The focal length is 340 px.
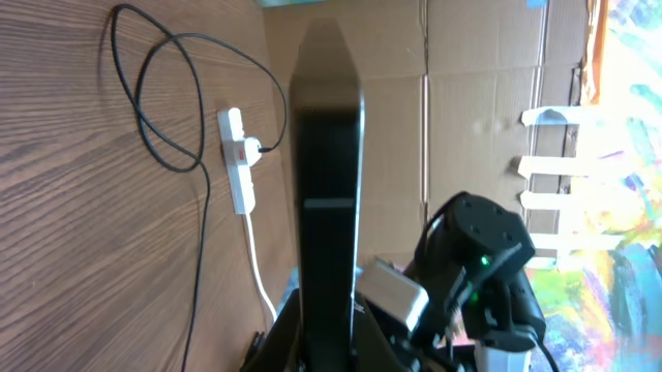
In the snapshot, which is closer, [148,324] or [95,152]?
[95,152]

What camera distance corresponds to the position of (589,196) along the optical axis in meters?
1.00

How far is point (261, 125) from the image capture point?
0.87m

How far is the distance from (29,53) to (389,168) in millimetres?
871

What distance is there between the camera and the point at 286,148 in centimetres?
111.2

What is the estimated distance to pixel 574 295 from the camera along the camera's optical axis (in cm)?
110.9

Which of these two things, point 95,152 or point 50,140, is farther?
point 95,152

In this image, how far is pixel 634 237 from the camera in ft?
3.36

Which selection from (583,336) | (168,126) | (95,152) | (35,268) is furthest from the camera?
(583,336)

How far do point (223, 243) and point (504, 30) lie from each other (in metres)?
0.88

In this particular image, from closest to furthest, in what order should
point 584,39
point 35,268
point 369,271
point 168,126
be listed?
point 369,271
point 35,268
point 168,126
point 584,39

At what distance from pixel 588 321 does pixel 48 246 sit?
1458mm

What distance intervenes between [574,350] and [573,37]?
103.7cm

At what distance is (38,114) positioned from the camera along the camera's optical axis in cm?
27.7

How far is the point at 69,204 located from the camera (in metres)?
0.30

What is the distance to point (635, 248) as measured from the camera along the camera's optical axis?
1.04 metres

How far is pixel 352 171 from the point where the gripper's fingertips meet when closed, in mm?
56

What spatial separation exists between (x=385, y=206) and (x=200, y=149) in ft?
2.17

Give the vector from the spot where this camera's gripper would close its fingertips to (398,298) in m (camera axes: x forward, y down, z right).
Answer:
(0.104, 0.033, 0.041)

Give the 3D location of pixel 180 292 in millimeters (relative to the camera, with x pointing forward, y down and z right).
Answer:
(468, 149, -212)

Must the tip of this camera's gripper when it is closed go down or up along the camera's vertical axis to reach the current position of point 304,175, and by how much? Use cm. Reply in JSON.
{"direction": "up", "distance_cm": 3.5}

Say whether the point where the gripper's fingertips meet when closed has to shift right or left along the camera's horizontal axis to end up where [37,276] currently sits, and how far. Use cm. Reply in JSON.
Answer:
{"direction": "left", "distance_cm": 23.7}

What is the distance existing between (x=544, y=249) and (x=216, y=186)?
3.357 ft

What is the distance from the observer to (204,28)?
57.9cm

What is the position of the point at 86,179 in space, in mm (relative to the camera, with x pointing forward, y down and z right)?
(320, -7, -236)

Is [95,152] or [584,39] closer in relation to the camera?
[95,152]

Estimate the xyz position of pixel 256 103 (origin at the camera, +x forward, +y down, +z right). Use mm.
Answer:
(834, -205, -188)
